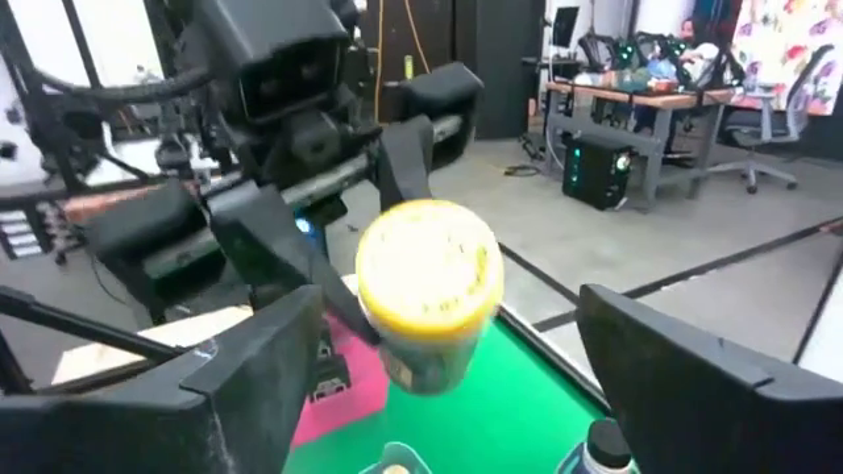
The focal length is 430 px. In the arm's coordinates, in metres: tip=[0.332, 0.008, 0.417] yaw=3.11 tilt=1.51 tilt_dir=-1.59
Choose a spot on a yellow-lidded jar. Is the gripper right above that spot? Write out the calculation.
Yellow-lidded jar: pixel (428, 252)
Going straight down, the gripper lands: below the picture
Offset right in the picture ~ -0.008 m
Offset up in the picture ~ 0.037 m
Picture right, in the arm's axes = (cos(yaw), sin(yaw)) = (cos(3.11), sin(3.11)) = (-1.000, 0.032)
Picture up, in the arm's axes = (-sin(yaw), cos(yaw)) = (-0.032, -1.000)
Move = offset right * picture right + offset up * picture up = -0.008 * (-1.000, 0.032) + 0.037 * (-0.032, -1.000) = (0.007, -0.037) m
New position = tip + move = (0.332, 0.008) + (0.007, -0.037) = (0.339, -0.029) m
Length of the move = sqrt(0.007**2 + (-0.037)**2) = 0.038 m
Lined up (within 0.02 m)? 0.038 >= 0.02, so no
